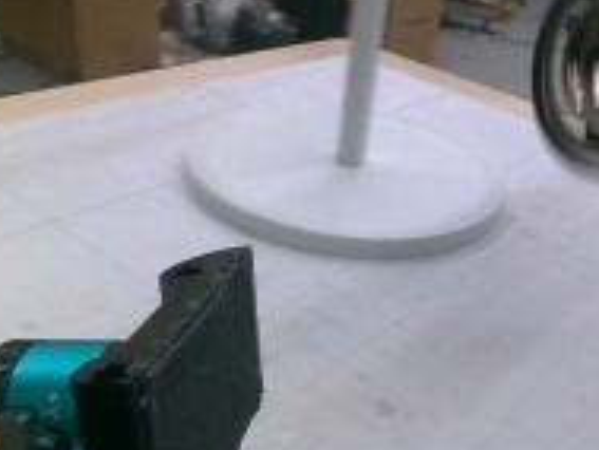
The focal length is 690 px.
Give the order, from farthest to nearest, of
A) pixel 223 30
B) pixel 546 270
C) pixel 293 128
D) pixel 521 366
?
pixel 223 30
pixel 293 128
pixel 546 270
pixel 521 366

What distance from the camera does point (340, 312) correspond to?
336mm

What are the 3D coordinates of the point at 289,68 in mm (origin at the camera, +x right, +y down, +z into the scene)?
(-6, -146, 662)

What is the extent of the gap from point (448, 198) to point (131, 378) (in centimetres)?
37.4

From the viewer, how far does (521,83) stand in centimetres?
292.8

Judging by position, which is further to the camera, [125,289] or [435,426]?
[125,289]

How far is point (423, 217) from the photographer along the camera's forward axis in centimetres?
40.1

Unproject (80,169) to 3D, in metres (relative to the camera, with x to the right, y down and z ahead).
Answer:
(-0.129, -0.033, 0.447)

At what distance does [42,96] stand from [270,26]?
2136mm

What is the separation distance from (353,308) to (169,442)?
0.877 ft

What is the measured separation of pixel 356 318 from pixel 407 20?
8.771ft

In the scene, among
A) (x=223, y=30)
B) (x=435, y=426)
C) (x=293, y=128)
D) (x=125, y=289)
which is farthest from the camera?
(x=223, y=30)

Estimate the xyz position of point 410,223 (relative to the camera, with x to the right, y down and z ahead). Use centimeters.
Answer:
(6.5, -0.1, 39.5)

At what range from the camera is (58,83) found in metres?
2.441

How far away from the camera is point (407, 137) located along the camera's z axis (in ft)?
1.665

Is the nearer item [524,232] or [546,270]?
[546,270]

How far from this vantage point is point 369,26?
1.366 feet

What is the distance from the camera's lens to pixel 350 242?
376mm

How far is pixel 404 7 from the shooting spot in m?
2.779

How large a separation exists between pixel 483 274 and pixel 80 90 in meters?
0.348

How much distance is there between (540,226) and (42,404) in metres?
0.390

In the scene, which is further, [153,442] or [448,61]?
[448,61]

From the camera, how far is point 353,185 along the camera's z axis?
431 mm
